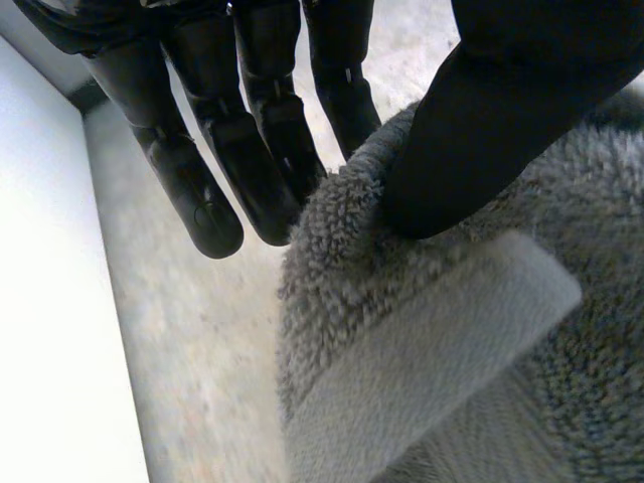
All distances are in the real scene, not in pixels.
Find the distance between the spot at pixel (12,159) and the spot at pixel (261,302).
About 0.505m, straight-line.
Could you estimate how far the spot at pixel (114,141) is from the camera?
Somewhere near 1.032m.
Check: the spot at pixel (261,302) nearer than 0.47m to camera? (yes/no)
No.
Please compute the straight-line distance between the spot at pixel (114,141) and the spot at pixel (71,275).
Looks like 0.519m.
